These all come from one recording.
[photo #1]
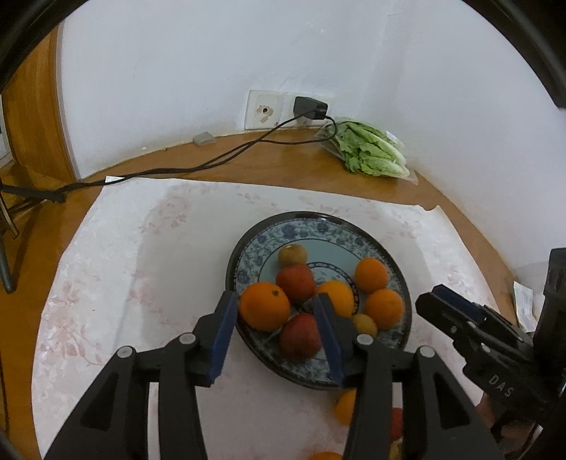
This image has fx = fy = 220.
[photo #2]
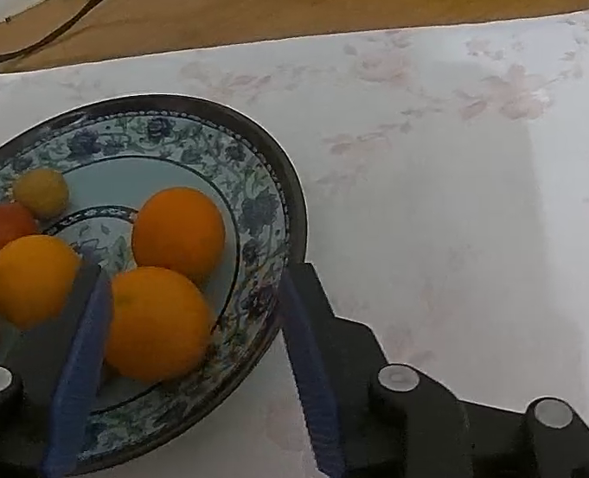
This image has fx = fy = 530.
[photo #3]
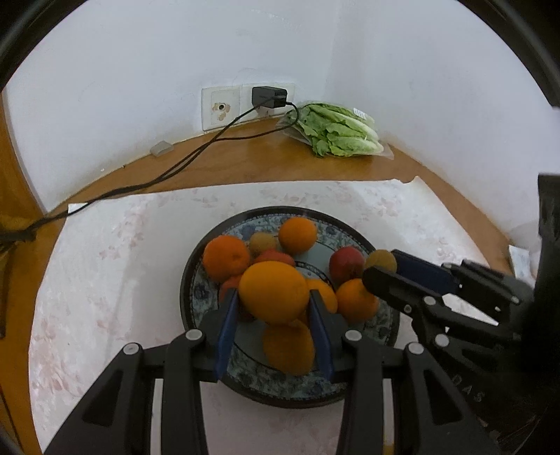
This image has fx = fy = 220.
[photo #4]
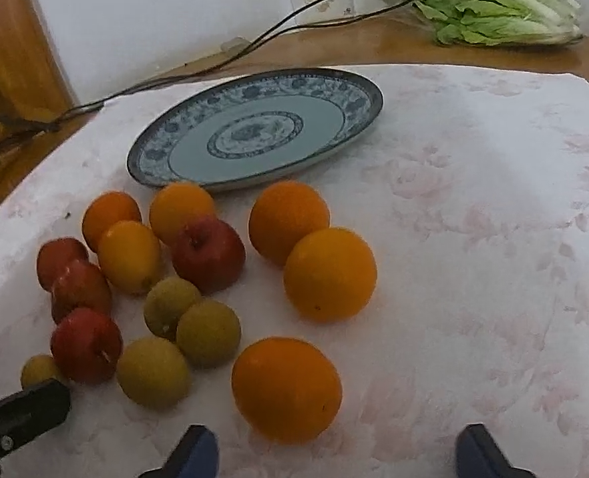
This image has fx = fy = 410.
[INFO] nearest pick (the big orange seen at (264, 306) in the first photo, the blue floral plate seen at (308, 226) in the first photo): the big orange
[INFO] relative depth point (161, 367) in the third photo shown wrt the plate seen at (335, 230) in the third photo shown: -14.3 centimeters
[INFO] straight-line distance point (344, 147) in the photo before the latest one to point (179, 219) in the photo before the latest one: 32.0 centimeters
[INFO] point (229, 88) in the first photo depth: 31.5 centimeters
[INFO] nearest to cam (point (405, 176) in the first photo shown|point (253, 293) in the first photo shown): point (253, 293) in the first photo shown
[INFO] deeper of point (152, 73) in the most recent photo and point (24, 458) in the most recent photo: point (152, 73) in the most recent photo
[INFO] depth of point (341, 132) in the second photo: 22.7 centimeters
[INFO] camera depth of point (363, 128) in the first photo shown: 38.5 centimeters
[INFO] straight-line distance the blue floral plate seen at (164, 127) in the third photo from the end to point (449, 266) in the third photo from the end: 13.7 centimeters
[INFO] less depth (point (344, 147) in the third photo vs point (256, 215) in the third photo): point (256, 215) in the third photo
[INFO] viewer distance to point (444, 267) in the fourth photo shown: 16.7 centimeters
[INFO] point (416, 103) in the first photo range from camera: 42.2 centimeters
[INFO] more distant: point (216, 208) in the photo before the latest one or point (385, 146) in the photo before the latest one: point (385, 146) in the photo before the latest one
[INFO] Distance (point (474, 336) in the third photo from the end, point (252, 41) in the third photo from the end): 21.5 centimeters
